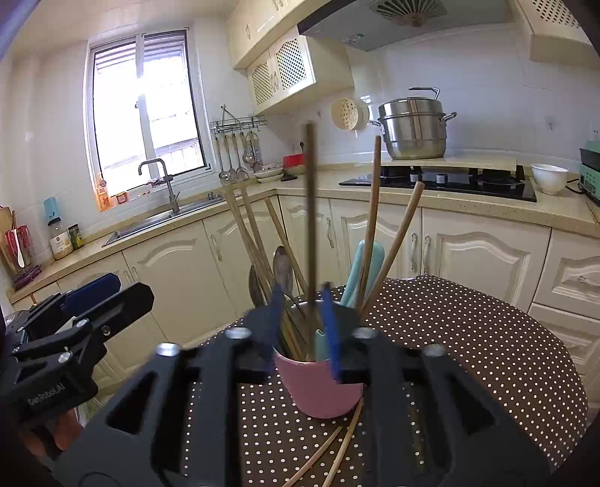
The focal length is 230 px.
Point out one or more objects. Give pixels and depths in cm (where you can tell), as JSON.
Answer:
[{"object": "dark chopstick", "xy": [311, 224]}, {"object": "teal handle", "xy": [376, 265], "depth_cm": 15.1}, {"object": "pink cup", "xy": [318, 389], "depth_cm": 15.5}]

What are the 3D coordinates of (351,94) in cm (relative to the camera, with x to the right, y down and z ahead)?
(30.8, -85.0, 123.4)

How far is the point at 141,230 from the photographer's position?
892 mm

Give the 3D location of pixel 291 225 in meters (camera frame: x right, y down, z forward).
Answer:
(-0.050, -0.031, 1.206)

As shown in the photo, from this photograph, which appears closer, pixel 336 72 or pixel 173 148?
pixel 336 72

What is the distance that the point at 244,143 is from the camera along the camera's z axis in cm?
160.3

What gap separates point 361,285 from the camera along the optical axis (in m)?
0.149

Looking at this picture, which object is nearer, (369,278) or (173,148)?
(369,278)

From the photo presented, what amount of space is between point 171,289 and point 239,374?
107.9 cm

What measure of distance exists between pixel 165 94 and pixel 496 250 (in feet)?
6.605

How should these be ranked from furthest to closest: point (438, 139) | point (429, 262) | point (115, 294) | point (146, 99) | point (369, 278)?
1. point (146, 99)
2. point (438, 139)
3. point (429, 262)
4. point (369, 278)
5. point (115, 294)

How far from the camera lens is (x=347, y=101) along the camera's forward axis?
4.047 ft

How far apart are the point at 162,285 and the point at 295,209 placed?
0.742 m

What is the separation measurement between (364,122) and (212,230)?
3.448 feet

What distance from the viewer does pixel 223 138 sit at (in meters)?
1.501

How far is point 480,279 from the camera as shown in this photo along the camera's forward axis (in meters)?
0.491

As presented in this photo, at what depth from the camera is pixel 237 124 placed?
5.060ft

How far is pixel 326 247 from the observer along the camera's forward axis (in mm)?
1037
